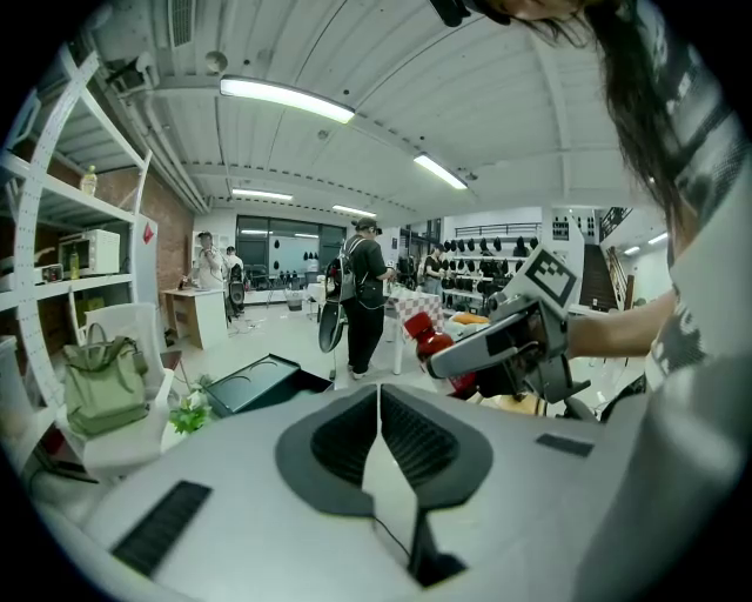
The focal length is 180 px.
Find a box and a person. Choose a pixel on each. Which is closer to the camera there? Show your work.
Box: pixel (249, 382), depth: about 37.7 cm
Person: pixel (364, 299), depth: about 144.6 cm
Depths: 37.7 < 144.6
Answer: box
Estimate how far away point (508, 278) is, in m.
2.518
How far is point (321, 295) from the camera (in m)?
2.697
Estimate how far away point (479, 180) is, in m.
2.645
